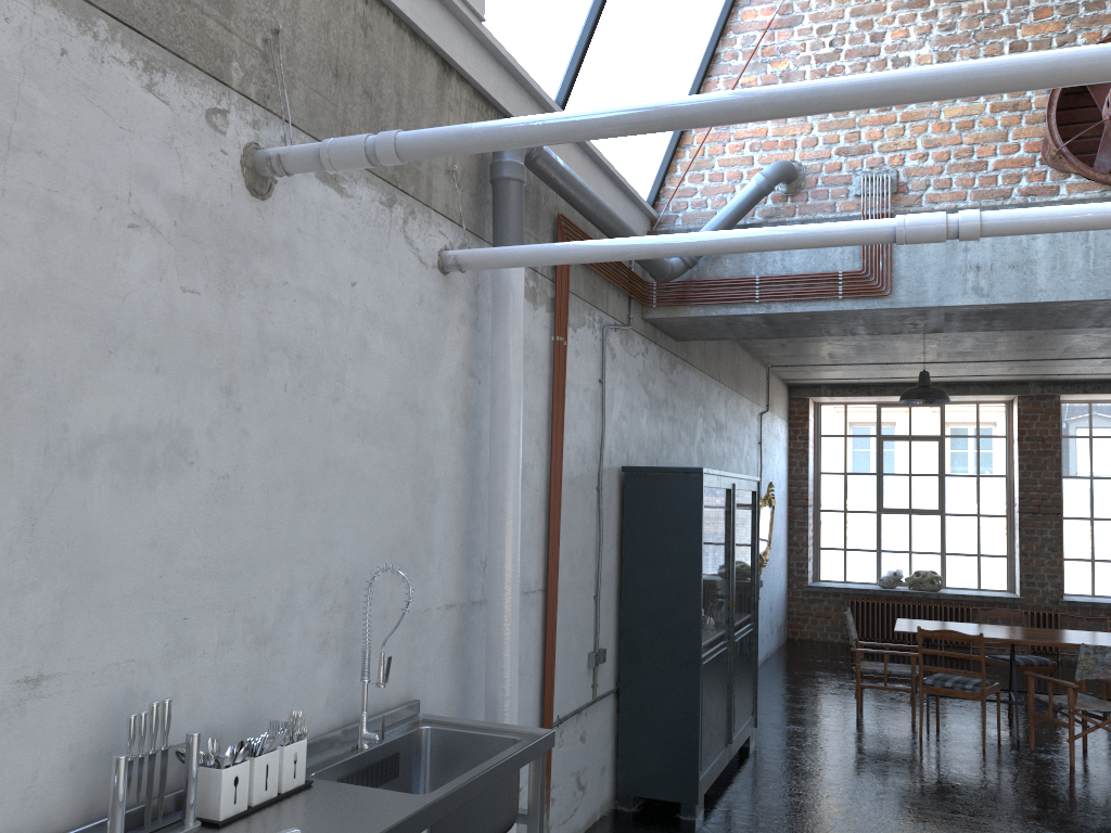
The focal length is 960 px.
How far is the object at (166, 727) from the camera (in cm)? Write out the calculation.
Edge pixels: (167, 698), (165, 750)
True span ~ 13.6 cm
Span in the image = sqrt((167 - 165)**2 + (750 - 698)**2) = 52 px
Depth = focal length * true span / span in the image = 960 * 13.6 / 52 = 251.1 cm
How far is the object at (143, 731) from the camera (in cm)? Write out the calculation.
Edge pixels: (144, 711), (142, 756)
True span ~ 11.4 cm
Span in the image = sqrt((144 - 142)**2 + (756 - 711)**2) = 45 px
Depth = focal length * true span / span in the image = 960 * 11.4 / 45 = 243.2 cm
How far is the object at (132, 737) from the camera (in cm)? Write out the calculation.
Edge pixels: (134, 714), (131, 760)
True span ~ 11.6 cm
Span in the image = sqrt((134 - 131)**2 + (760 - 714)**2) = 46 px
Depth = focal length * true span / span in the image = 960 * 11.6 / 46 = 242.1 cm
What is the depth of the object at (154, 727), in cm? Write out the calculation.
Edge pixels: (155, 701), (154, 752)
True span ~ 13.0 cm
Span in the image = sqrt((155 - 154)**2 + (752 - 701)**2) = 51 px
Depth = focal length * true span / span in the image = 960 * 13.0 / 51 = 244.7 cm
